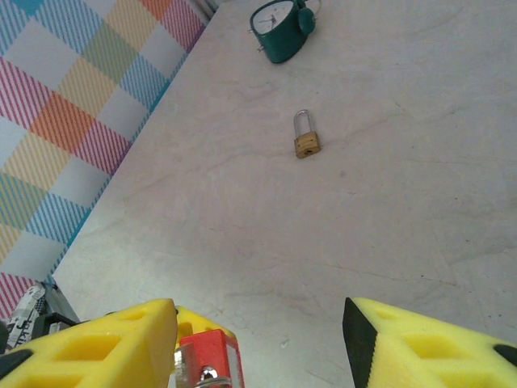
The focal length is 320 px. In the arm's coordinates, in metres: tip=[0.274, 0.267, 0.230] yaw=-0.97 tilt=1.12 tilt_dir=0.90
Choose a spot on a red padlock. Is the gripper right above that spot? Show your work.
Red padlock: pixel (208, 360)
Going straight down, the gripper lands at: (404, 367)
Gap right in the picture ≈ -0.048 m
Gap up in the picture ≈ -0.007 m, after correcting for the viewing angle (in raw pixels, the point is above the landing spot)
Picture right, in the arm's axes = (cos(yaw), sin(yaw)) = (cos(-0.97), sin(-0.97)) = (0.565, -0.825)
Picture up, in the arm's axes = (-sin(yaw), cos(yaw)) = (0.825, 0.565)
Move = gap right * picture right + gap up * picture up = -0.048 * (0.565, -0.825) + (-0.007) * (0.825, 0.565) = (-0.033, 0.036) m
New position = tip + move = (0.274, 0.267) + (-0.033, 0.036) = (0.241, 0.303) m
Length of the move = sqrt((-0.033)^2 + 0.036^2) = 0.049 m
Lined up (within 0.02 m)? 0.049 >= 0.02, so no
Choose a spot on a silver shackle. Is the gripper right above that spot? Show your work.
Silver shackle: pixel (296, 125)
Going straight down, the gripper lands at: (404, 367)
Gap right in the picture ≈ -0.065 m
Gap up in the picture ≈ 0.288 m
Picture right, in the arm's axes = (cos(yaw), sin(yaw)) = (cos(-0.97), sin(-0.97)) = (0.565, -0.825)
Picture up, in the arm's axes = (-sin(yaw), cos(yaw)) = (0.825, 0.565)
Move = gap right * picture right + gap up * picture up = -0.065 * (0.565, -0.825) + 0.288 * (0.825, 0.565) = (0.201, 0.216) m
New position = tip + move = (0.274, 0.267) + (0.201, 0.216) = (0.475, 0.483) m
Length of the move = sqrt(0.201^2 + 0.216^2) = 0.295 m
Lined up (within 0.02 m)? 0.295 >= 0.02, so no
